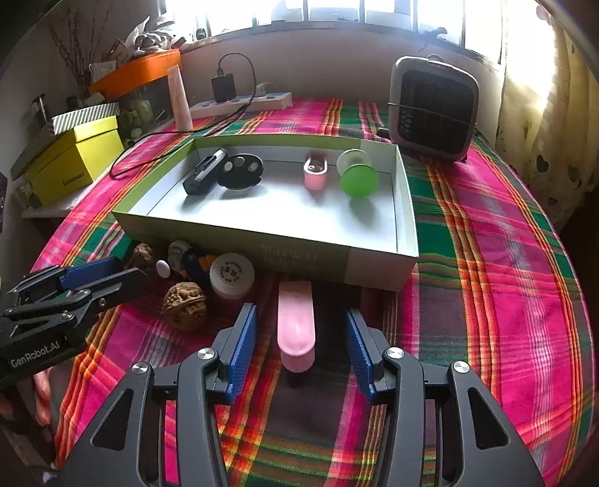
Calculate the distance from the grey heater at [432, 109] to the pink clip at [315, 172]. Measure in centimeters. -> 17.7 centimeters
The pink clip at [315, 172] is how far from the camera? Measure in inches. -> 7.9 inches
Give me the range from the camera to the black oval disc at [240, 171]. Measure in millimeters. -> 208 millimeters
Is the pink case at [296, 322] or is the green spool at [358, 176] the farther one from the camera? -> the green spool
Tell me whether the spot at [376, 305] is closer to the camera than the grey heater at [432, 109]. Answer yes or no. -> yes
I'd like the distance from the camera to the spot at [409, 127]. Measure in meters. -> 0.235 meters
